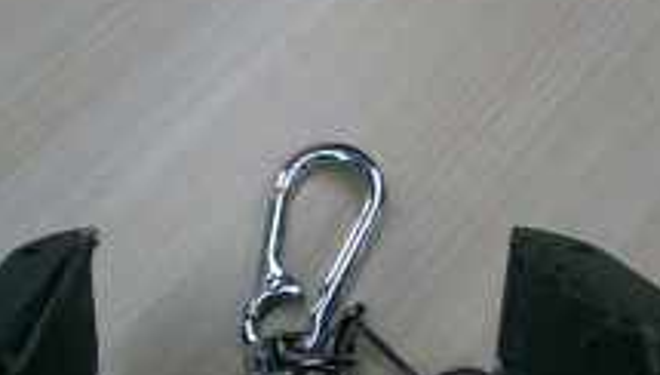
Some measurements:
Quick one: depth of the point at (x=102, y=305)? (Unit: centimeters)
12.6 centimeters
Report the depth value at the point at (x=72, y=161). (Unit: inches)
5.3 inches
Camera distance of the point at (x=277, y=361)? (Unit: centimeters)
12.1 centimeters
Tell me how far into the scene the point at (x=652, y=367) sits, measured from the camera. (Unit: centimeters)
7.1 centimeters
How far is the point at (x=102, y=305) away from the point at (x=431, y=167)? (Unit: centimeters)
7.5 centimeters
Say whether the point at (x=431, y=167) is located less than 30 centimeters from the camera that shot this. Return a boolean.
True
